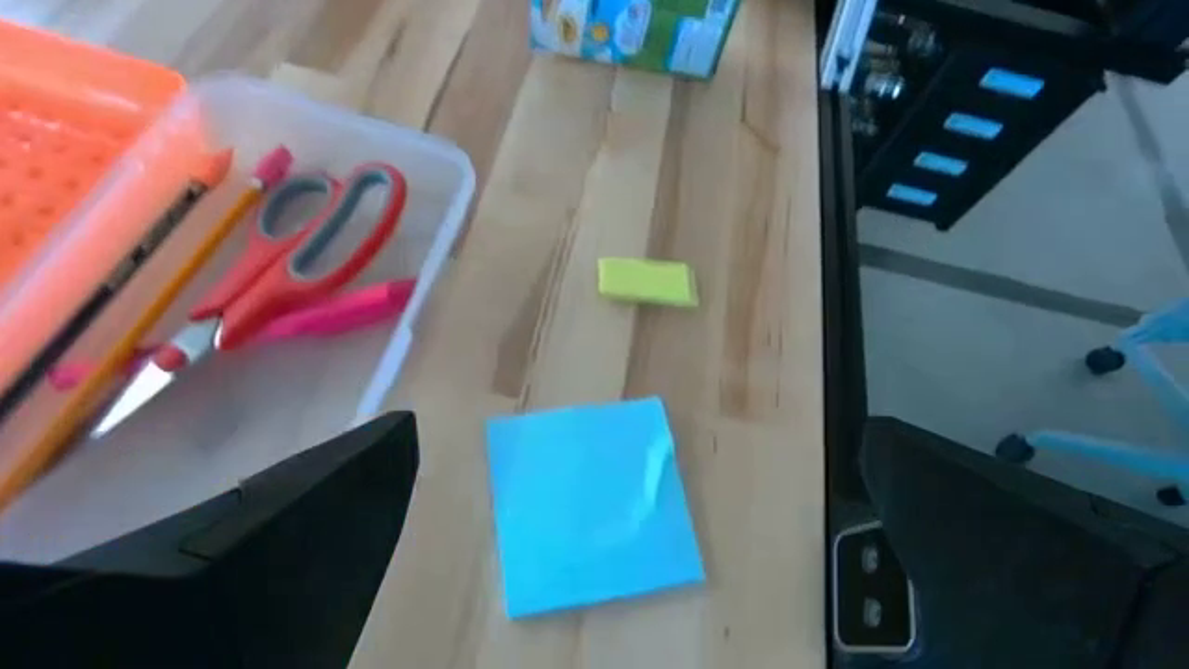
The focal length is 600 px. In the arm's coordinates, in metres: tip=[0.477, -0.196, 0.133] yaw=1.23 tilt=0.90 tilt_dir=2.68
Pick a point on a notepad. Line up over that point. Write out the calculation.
Notepad: at (593, 506)
Spot straight below the gripper: (570, 579)
Error right in the image ≈ 0.008 m
Error up in the image ≈ 0.027 m
Image right, in the arm's axes = (cos(yaw), sin(yaw)) = (cos(1.23), sin(1.23)) = (0.334, 0.942)
Image up, in the arm's axes = (-sin(yaw), cos(yaw)) = (-0.942, 0.334)
Move = error right · image right + error up · image up = 0.008 · (0.334, 0.942) + 0.027 · (-0.942, 0.334) = (-0.023, 0.017) m
Target = tip + move = (0.477, -0.196) + (-0.023, 0.017) = (0.454, -0.179) m
Distance to move = √((-0.023)² + 0.017²) = 0.029 m
Lined up before the move (within 0.02 m)? 0.029 ≥ 0.02, so no
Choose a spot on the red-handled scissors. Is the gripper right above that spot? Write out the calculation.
Red-handled scissors: at (279, 235)
Spot straight below the gripper: (570, 579)
Error right in the image ≈ -0.135 m
Error up in the image ≈ 0.138 m
Image right, in the arm's axes = (cos(yaw), sin(yaw)) = (cos(1.23), sin(1.23)) = (0.334, 0.942)
Image up, in the arm's axes = (-sin(yaw), cos(yaw)) = (-0.942, 0.334)
Move = error right · image right + error up · image up = -0.135 · (0.334, 0.942) + 0.138 · (-0.942, 0.334) = (-0.175, -0.081) m
Target = tip + move = (0.477, -0.196) + (-0.175, -0.081) = (0.302, -0.277) m
Distance to move = √((-0.175)² + (-0.081)²) = 0.193 m
Lined up (within 0.02 m)? 0.193 ≥ 0.02, so no
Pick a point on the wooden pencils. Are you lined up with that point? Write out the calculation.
Wooden pencils: at (168, 279)
Spot straight below the gripper: (570, 579)
Error right in the image ≈ -0.175 m
Error up in the image ≈ 0.112 m
Image right, in the arm's axes = (cos(yaw), sin(yaw)) = (cos(1.23), sin(1.23)) = (0.334, 0.942)
Image up, in the arm's axes = (-sin(yaw), cos(yaw)) = (-0.942, 0.334)
Move = error right · image right + error up · image up = -0.175 · (0.334, 0.942) + 0.112 · (-0.942, 0.334) = (-0.164, -0.127) m
Target = tip + move = (0.477, -0.196) + (-0.164, -0.127) = (0.313, -0.323) m
Distance to move = √((-0.164)² + (-0.127)²) = 0.207 m
Lined up (within 0.02 m)? 0.207 ≥ 0.02, so no
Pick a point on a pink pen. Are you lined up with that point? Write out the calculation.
Pink pen: at (327, 318)
Spot straight below the gripper: (570, 579)
Error right in the image ≈ -0.105 m
Error up in the image ≈ 0.096 m
Image right, in the arm's axes = (cos(yaw), sin(yaw)) = (cos(1.23), sin(1.23)) = (0.334, 0.942)
Image up, in the arm's axes = (-sin(yaw), cos(yaw)) = (-0.942, 0.334)
Move = error right · image right + error up · image up = -0.105 · (0.334, 0.942) + 0.096 · (-0.942, 0.334) = (-0.126, -0.067) m
Target = tip + move = (0.477, -0.196) + (-0.126, -0.067) = (0.351, -0.263) m
Distance to move = √((-0.126)² + (-0.067)²) = 0.143 m
Lined up (within 0.02 m)? 0.143 ≥ 0.02, so no
